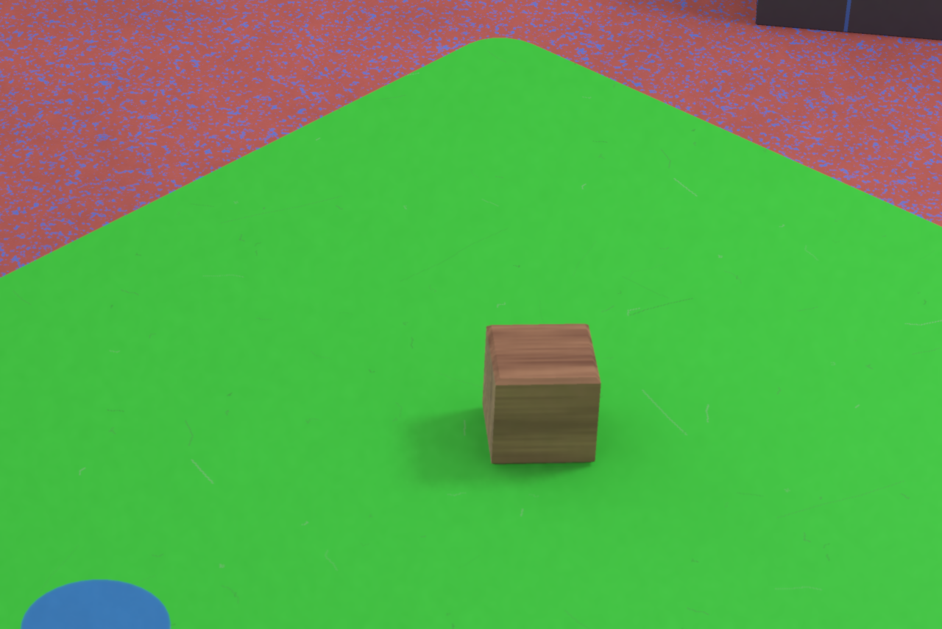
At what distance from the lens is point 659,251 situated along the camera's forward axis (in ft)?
3.318

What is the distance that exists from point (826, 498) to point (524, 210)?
0.614ft

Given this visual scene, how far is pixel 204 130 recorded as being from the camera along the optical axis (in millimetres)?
1071

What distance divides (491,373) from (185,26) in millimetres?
297

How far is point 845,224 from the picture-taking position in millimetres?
1031

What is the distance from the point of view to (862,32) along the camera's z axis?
115.3 cm

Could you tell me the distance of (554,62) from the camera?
3.685ft

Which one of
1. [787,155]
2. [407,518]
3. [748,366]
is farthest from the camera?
[787,155]

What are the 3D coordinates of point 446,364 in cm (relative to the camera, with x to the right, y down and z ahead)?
(-0.8, 1.6, 94.8)

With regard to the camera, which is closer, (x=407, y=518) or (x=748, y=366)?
(x=407, y=518)

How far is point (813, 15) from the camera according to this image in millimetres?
1152

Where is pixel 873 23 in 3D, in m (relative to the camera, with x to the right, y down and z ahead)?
(0.159, -0.114, 1.151)

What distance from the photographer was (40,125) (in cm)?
106.9

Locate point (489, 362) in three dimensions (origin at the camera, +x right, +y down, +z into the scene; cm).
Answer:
(0.6, 1.5, 90.2)

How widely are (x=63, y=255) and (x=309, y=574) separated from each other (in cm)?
19.2

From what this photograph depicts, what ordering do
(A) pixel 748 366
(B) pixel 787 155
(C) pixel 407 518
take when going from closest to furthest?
(C) pixel 407 518 < (A) pixel 748 366 < (B) pixel 787 155

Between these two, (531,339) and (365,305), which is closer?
(531,339)

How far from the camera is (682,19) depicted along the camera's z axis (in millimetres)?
1159

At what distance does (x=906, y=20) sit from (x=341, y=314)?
302 millimetres

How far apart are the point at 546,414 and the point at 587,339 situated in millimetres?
29

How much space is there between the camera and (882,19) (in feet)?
3.771

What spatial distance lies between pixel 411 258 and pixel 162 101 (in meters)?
0.142
